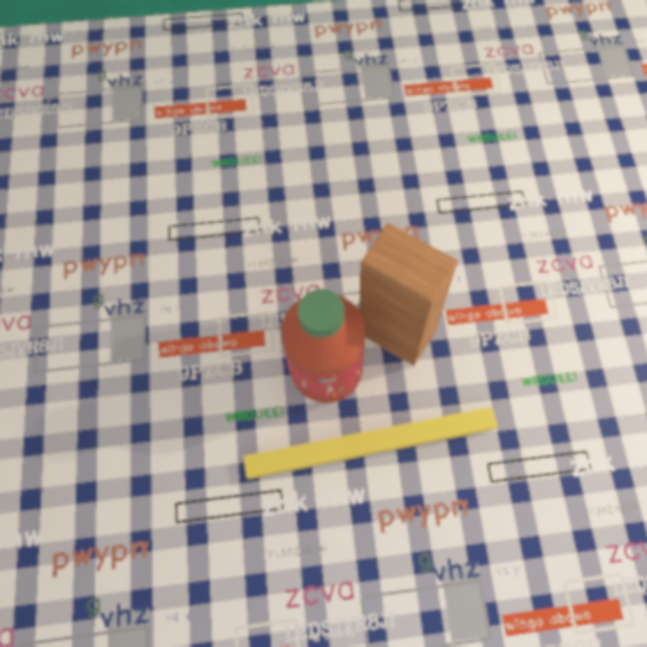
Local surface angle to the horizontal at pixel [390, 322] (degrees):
90°
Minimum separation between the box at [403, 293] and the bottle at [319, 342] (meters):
0.01 m
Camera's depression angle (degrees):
68°
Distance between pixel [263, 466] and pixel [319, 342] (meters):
0.12 m
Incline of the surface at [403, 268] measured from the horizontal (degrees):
0°
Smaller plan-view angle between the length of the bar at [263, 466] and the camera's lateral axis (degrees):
10°
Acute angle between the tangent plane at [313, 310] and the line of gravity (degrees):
90°
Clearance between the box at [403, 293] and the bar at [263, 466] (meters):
0.05 m
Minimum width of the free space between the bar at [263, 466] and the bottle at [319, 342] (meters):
0.03 m
